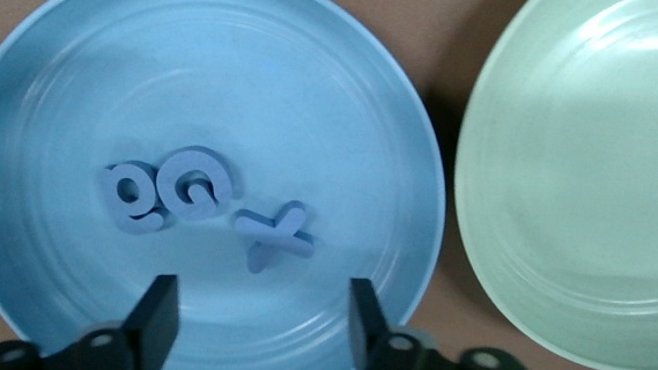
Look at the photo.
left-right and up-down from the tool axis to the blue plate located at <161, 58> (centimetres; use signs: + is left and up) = +4.3, +9.4
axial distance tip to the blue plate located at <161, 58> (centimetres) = 2.9
